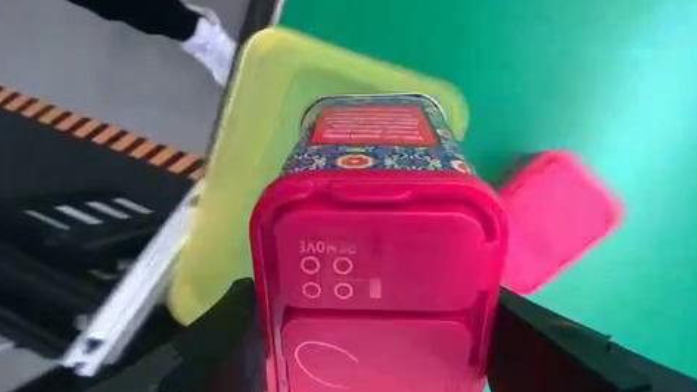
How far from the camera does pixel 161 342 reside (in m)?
0.31

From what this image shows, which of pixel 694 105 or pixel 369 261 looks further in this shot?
pixel 694 105

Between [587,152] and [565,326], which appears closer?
[565,326]

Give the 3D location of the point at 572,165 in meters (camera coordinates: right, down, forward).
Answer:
(0.102, -0.014, 0.223)

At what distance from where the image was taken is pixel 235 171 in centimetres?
27.9

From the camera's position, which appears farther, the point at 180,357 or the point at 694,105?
the point at 694,105

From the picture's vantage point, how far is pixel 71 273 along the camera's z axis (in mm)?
372

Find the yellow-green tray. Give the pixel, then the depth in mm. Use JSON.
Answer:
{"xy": [280, 117], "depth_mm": 272}

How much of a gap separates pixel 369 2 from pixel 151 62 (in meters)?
0.95

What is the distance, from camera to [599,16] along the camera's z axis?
288mm

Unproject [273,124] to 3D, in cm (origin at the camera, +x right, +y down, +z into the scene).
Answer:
(-4.3, -4.0, 27.2)

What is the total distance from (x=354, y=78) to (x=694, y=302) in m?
0.24

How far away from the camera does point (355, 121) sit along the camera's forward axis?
0.397 ft

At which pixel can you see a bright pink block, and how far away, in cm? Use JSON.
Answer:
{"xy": [380, 327], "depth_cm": 9.3}

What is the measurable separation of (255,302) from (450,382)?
4.3cm

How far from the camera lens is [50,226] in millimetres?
404

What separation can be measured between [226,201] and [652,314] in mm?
270

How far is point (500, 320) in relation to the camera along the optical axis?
0.09m

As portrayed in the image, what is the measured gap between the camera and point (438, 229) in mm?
84
